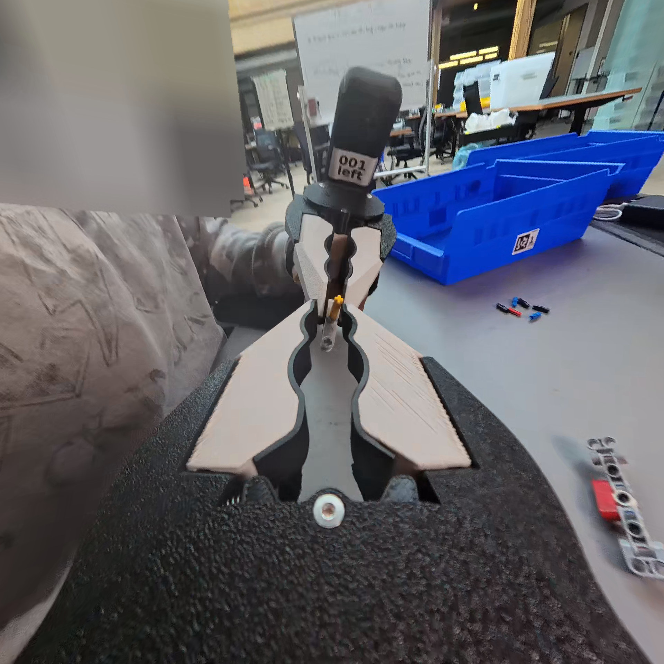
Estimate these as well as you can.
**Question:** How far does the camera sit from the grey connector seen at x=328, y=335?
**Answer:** 16.1 cm

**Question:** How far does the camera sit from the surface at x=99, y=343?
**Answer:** 18.7 cm

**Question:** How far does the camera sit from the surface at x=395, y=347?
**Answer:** 10.1 cm

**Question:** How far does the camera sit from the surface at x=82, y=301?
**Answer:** 18.1 cm

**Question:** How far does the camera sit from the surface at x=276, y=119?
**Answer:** 209.5 cm

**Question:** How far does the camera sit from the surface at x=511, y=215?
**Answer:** 35.3 cm

